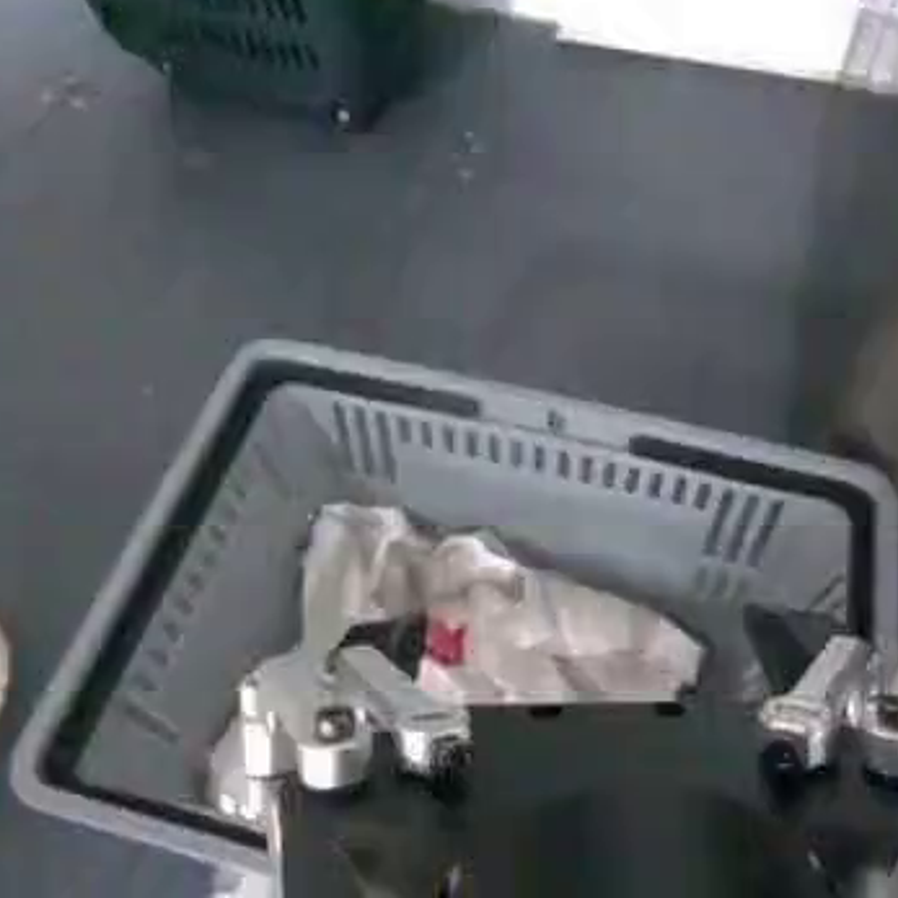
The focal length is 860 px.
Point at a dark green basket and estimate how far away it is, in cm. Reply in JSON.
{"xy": [283, 27], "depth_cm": 87.8}
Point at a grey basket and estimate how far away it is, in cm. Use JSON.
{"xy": [687, 516], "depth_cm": 56.8}
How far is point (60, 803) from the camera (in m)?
0.41
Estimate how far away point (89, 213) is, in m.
0.92
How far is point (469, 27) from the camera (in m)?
1.13
